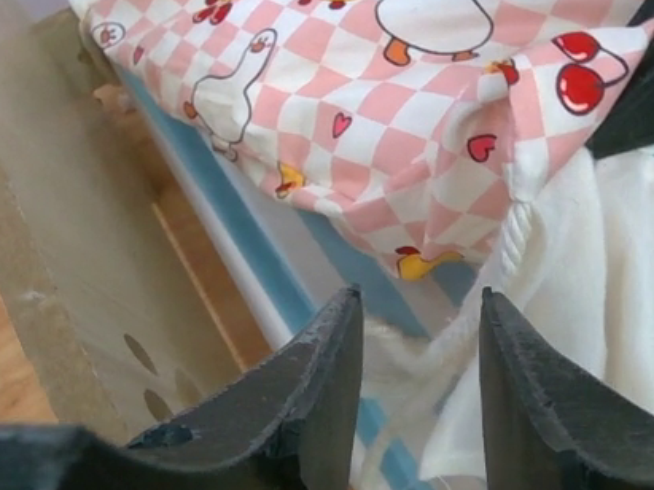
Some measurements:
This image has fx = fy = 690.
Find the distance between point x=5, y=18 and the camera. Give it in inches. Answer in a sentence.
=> The camera is separated from point x=5, y=18 by 13.1 inches.
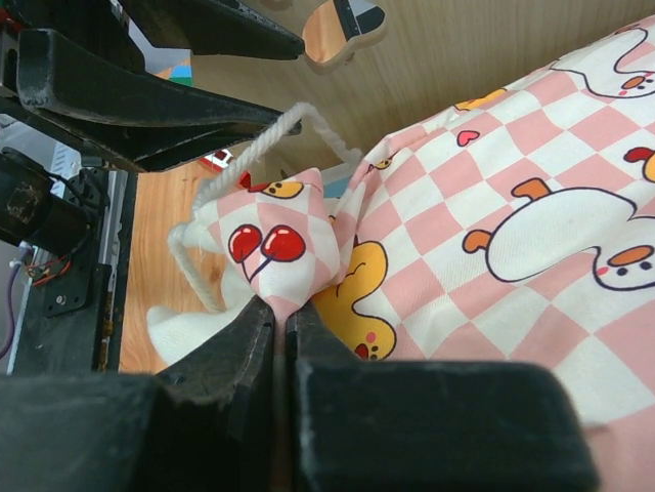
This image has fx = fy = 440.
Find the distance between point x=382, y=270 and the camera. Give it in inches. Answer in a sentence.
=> The camera is separated from point x=382, y=270 by 5.9 inches.
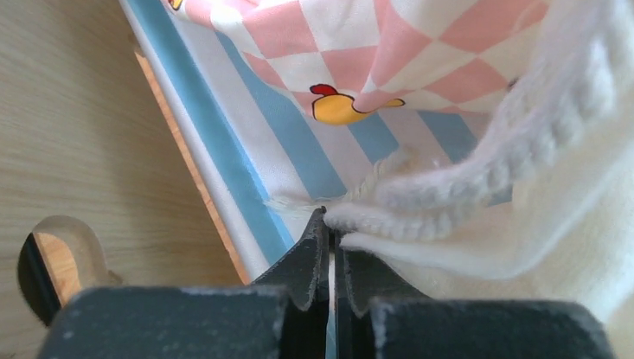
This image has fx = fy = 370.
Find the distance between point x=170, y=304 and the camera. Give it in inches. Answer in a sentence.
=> The camera is separated from point x=170, y=304 by 1.3 inches.
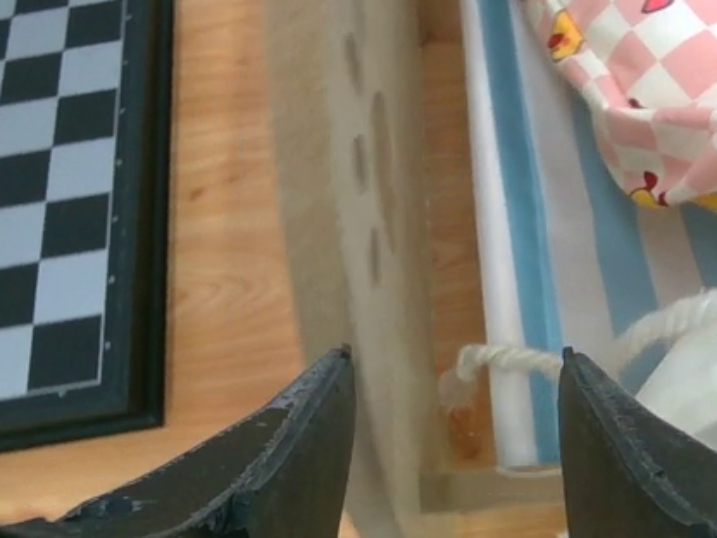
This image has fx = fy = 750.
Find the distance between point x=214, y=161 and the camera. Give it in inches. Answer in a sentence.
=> The camera is separated from point x=214, y=161 by 18.3 inches.
